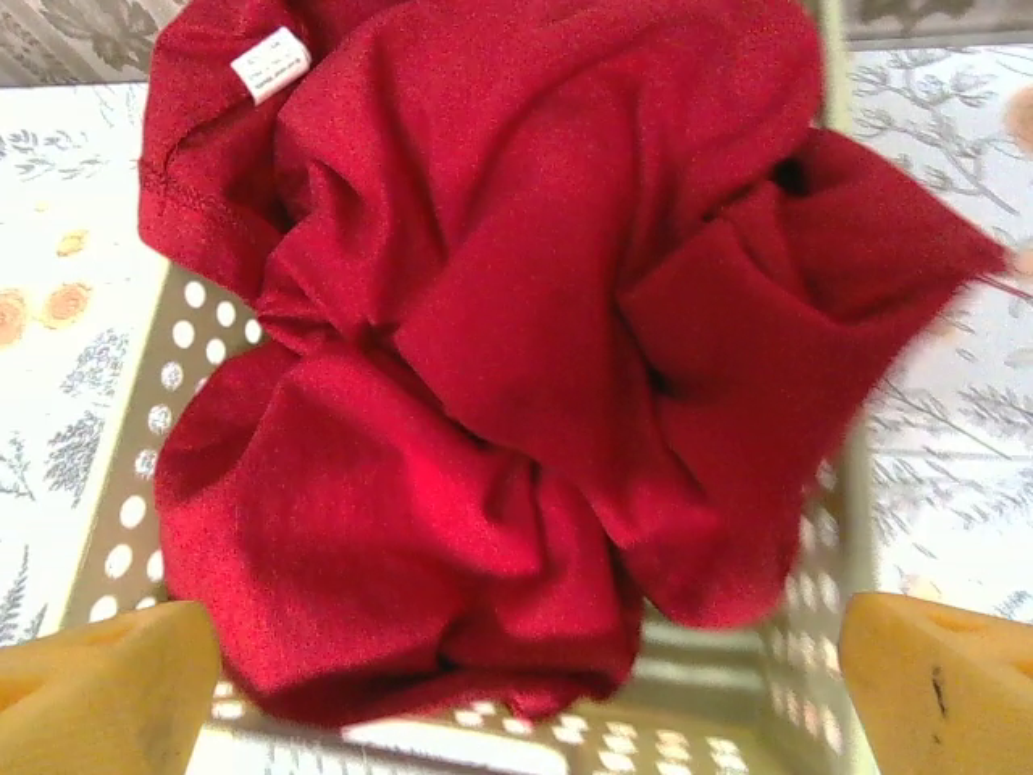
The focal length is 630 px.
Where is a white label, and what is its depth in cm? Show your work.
Location: (271, 62)
Edge pixels: (244, 82), (302, 43)
Span in pixels = sqrt((302 - 244)^2 + (82 - 43)^2) = 70 px
True span: about 2.6 cm
Distance from the camera = focal length * true span / span in pixels = 630 * 2.6 / 70 = 23.4 cm
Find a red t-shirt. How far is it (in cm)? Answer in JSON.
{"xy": [485, 323], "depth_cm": 17.6}
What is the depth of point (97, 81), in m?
0.401
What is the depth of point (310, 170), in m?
0.217
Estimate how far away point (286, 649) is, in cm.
16.4
